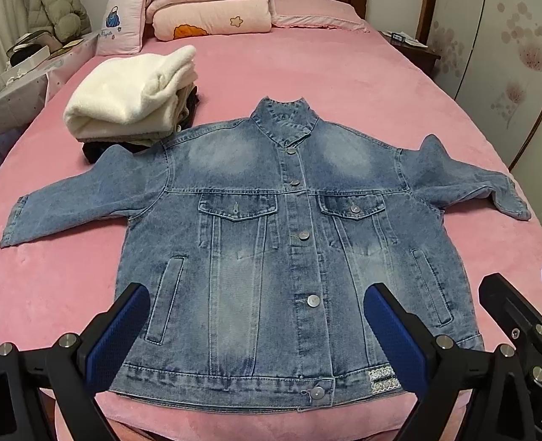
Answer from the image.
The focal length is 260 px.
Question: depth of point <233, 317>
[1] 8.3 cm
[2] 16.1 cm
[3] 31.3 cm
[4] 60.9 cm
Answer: 3

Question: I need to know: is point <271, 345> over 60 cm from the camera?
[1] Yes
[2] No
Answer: 2

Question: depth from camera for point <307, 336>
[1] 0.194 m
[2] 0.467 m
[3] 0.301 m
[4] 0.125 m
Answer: 3

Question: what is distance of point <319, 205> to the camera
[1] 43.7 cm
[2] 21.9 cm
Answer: 1

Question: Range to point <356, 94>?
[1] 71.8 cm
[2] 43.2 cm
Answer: 1

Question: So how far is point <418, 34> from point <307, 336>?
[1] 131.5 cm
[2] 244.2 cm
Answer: 2

